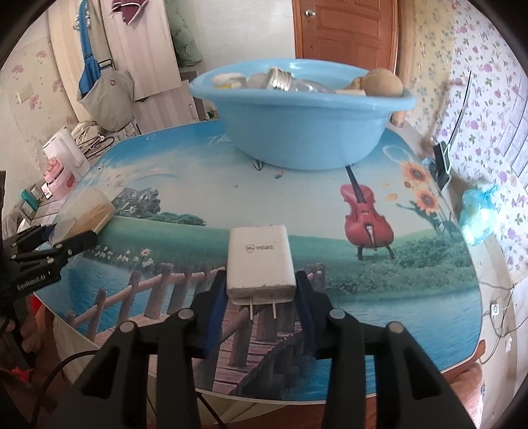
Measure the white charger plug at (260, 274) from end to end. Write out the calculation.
Real span ~ 4.8 cm
Edge pixels: (257, 227), (262, 304)
Apparent span = sqrt((262 - 257)**2 + (304 - 227)**2) = 77 px
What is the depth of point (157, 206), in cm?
18.7
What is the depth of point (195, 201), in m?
0.185
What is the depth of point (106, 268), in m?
0.145
